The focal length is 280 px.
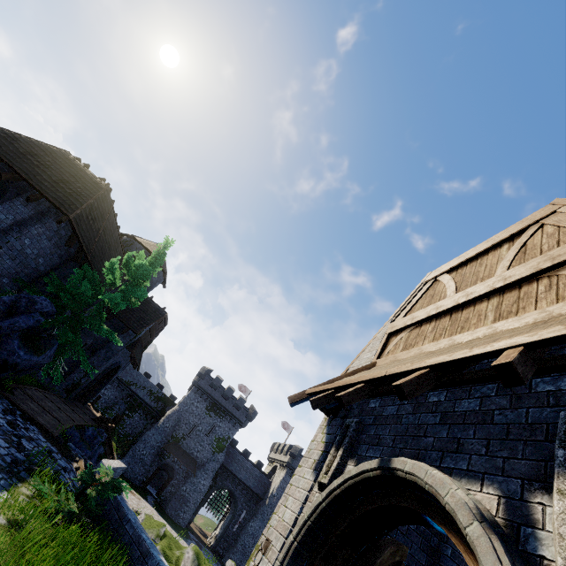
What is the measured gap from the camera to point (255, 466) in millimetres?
49344

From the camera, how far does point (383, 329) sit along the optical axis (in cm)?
746

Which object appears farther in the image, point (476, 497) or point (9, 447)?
point (9, 447)

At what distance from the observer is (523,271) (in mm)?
4496

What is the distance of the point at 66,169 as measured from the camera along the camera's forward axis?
14.2m

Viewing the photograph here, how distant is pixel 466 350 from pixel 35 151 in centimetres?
1886

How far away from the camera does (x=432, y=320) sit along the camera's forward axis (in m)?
5.91

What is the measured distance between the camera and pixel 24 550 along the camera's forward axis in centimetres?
473

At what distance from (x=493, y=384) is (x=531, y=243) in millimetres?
3028

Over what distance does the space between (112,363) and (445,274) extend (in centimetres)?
2416

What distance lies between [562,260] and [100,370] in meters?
25.0

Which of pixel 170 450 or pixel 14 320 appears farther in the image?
pixel 170 450

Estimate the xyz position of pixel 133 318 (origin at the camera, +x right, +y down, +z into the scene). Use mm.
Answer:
(-11938, 2869, 22672)

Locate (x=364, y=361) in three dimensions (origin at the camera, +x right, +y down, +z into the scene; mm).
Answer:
(2023, 1936, 7000)

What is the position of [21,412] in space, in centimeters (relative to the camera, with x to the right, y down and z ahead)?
(-960, 476, 1040)

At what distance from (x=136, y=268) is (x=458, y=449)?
1531 centimetres

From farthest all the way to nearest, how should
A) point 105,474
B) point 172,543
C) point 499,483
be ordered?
point 172,543 > point 105,474 > point 499,483

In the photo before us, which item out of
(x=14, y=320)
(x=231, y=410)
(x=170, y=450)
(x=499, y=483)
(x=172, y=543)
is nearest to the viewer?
(x=499, y=483)

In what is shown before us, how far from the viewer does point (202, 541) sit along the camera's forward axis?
40.7 metres

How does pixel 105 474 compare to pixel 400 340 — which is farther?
pixel 105 474

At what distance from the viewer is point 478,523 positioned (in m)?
2.35

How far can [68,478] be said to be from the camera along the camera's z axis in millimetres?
8727

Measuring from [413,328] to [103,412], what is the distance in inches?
1978
